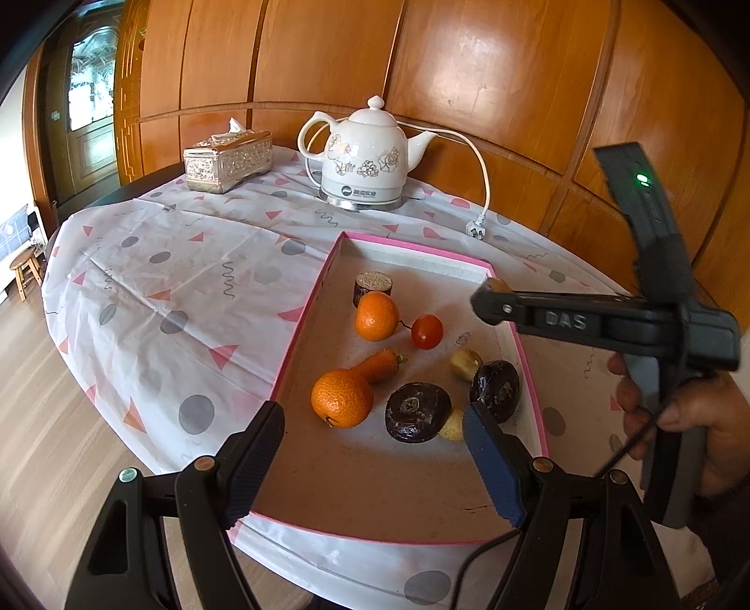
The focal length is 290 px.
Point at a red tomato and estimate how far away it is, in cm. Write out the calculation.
Position in the image: (428, 327)
Opposite edges: (427, 315), (427, 349)
Size in pixels = 349 - 315 = 34 px
True size ≈ 2.9 cm
Distance = focal length × true size / size in pixels = 290 × 2.9 / 34 = 24.7 cm
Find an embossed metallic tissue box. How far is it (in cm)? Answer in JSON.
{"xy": [220, 162], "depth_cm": 41.4}
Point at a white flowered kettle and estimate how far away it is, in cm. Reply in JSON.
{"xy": [368, 157], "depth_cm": 39.1}
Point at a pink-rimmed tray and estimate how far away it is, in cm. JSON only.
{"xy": [360, 484], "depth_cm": 16.2}
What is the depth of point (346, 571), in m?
0.133
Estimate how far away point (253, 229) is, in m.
0.350
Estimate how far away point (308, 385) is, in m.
0.207
